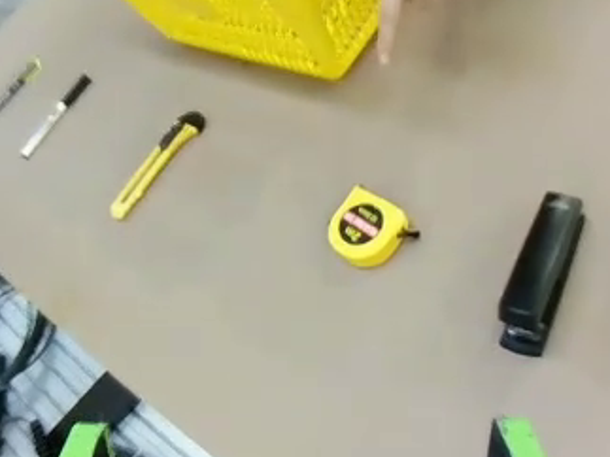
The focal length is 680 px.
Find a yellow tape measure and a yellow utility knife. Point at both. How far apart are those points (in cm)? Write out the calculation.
Yellow tape measure: at (365, 227), depth ~ 55.4 cm
Yellow utility knife: at (155, 161), depth ~ 72.0 cm
Gap across the image ~ 21.7 cm
Depth gap = 72.0 - 55.4 = 16.6 cm
Straight-line distance = sqrt(gap across the image**2 + depth gap**2) = sqrt(21.7**2 + 16.6**2) = 27.3 cm
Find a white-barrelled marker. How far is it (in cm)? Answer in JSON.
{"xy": [55, 118], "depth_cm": 86.3}
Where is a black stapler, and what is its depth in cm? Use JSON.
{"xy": [541, 272], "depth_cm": 44.7}
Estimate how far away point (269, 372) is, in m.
0.550
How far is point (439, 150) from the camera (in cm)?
59.1
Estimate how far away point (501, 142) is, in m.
0.568
